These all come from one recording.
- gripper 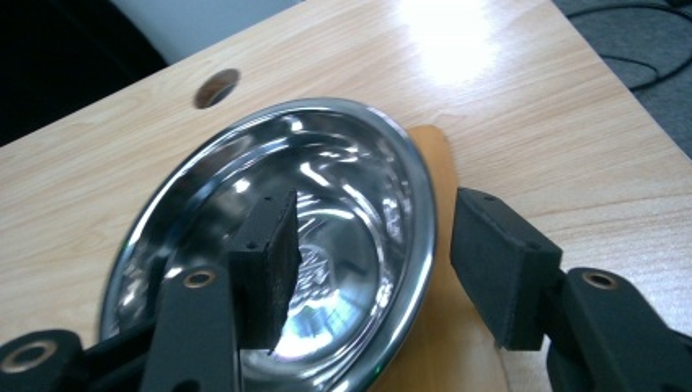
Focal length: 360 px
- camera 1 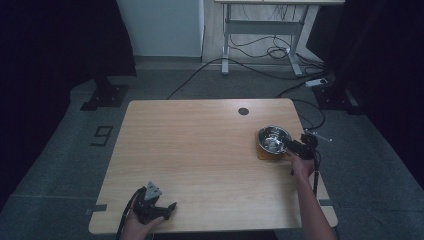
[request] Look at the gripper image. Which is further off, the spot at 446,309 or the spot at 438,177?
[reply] The spot at 438,177.
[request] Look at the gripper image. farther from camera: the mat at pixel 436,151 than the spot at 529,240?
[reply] Yes.
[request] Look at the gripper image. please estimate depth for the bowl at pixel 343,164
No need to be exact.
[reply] Roughly 17 centimetres.
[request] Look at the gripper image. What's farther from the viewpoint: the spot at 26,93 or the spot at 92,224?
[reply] The spot at 26,93.
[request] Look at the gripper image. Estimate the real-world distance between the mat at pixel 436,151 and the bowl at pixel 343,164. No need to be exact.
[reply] Roughly 5 centimetres.
